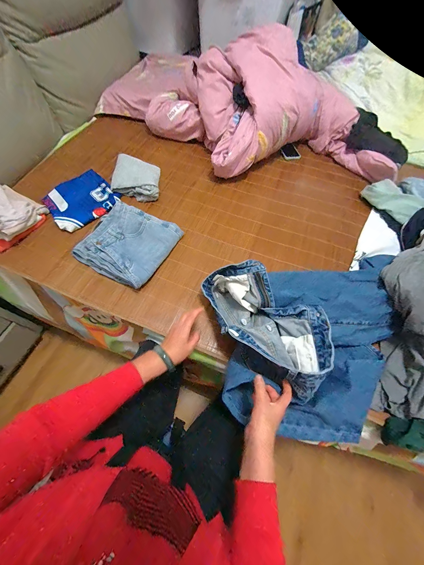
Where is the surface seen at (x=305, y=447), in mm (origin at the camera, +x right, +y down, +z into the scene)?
(428, 752, 981)

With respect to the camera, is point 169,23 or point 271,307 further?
point 169,23

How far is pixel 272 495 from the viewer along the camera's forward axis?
0.35 m

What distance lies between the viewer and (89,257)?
2.189 ft

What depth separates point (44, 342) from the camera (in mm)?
1071

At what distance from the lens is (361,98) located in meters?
1.09

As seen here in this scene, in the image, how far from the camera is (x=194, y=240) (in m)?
0.74

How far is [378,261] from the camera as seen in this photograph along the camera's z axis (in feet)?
2.21

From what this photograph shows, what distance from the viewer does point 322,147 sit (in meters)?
1.00

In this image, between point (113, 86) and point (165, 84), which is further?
point (165, 84)

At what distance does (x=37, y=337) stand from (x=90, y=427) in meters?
0.91

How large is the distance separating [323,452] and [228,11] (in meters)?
2.17

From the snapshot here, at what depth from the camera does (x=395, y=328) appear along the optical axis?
0.54 m

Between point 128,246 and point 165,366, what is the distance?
0.41 metres

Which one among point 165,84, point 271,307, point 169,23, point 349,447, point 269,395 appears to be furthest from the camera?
point 169,23

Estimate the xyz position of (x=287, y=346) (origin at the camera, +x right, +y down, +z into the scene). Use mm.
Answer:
(179, 152, 511)

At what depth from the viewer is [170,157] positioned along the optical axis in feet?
3.26

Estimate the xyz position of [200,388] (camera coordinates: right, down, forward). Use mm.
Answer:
(-44, 396, 800)

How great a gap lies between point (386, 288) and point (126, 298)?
71.2 cm

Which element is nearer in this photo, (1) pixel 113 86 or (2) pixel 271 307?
(2) pixel 271 307

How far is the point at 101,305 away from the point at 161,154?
77.0 centimetres

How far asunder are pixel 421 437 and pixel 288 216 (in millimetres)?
723

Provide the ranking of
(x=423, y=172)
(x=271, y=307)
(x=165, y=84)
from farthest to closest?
(x=165, y=84) → (x=423, y=172) → (x=271, y=307)
